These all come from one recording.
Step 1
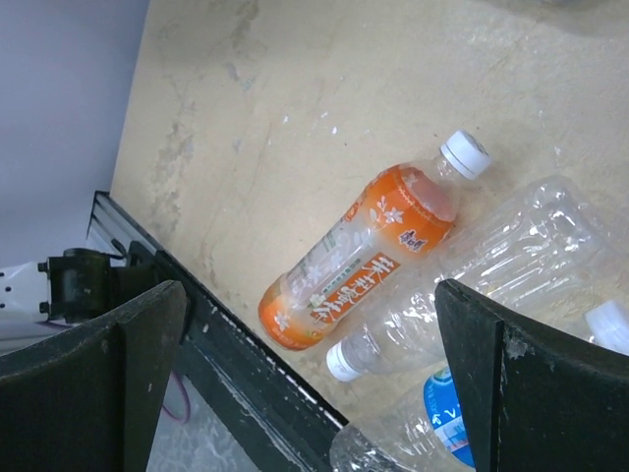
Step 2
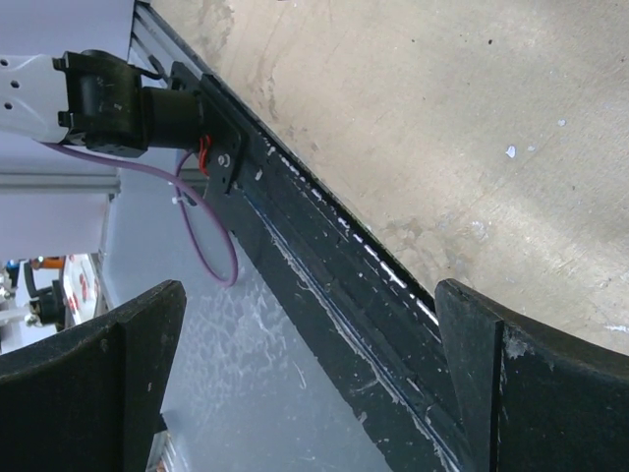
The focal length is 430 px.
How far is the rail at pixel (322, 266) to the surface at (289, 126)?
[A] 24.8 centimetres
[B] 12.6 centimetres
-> B
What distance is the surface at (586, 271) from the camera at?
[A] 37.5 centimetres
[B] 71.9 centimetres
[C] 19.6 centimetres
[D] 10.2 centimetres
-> C
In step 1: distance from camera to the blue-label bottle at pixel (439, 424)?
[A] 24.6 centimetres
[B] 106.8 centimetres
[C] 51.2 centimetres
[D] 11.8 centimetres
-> A
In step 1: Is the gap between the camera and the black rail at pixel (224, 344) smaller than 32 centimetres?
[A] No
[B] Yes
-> A
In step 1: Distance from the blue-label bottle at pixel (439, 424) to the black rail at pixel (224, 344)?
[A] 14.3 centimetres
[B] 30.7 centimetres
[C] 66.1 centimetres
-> B
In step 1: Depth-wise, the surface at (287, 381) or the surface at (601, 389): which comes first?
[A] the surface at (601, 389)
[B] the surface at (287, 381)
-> A
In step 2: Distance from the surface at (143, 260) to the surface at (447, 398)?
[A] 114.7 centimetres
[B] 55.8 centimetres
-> B
